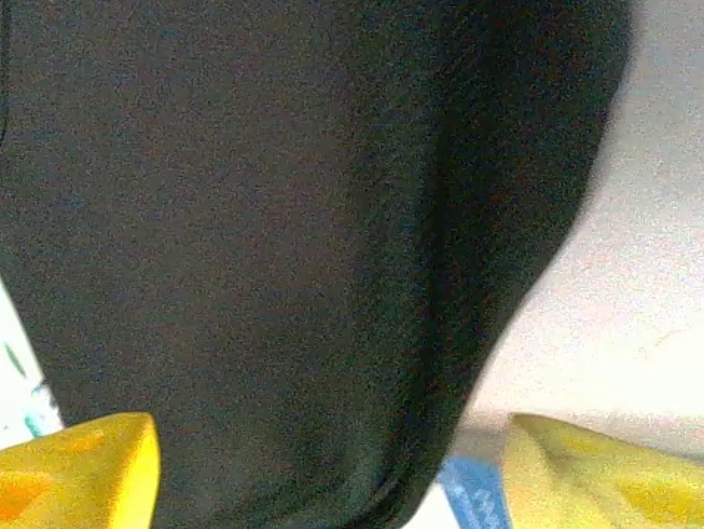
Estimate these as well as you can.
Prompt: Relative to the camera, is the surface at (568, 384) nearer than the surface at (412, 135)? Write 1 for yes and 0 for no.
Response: 0

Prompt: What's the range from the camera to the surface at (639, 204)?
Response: Somewhere near 123mm.

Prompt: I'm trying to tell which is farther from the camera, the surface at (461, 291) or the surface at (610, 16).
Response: The surface at (461, 291), I'd say.

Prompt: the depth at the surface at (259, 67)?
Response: It's 145mm away.

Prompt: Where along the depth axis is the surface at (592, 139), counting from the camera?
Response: Somewhere near 122mm.

